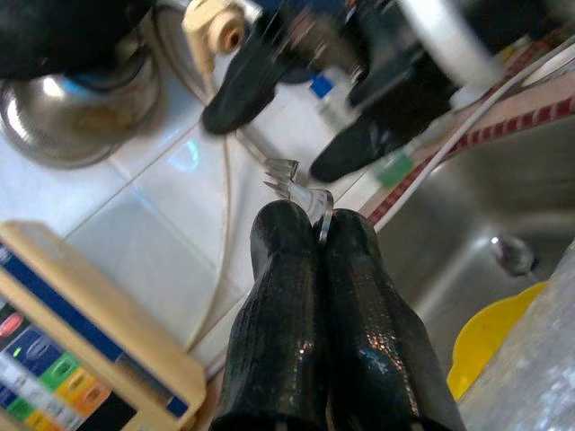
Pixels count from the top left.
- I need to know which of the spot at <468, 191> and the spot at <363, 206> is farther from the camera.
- the spot at <363, 206>
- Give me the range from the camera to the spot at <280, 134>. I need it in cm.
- 58.0 centimeters
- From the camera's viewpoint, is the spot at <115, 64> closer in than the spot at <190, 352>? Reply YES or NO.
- YES
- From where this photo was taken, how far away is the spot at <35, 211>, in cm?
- 49.2 centimeters
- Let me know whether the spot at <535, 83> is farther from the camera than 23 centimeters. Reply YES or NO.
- YES
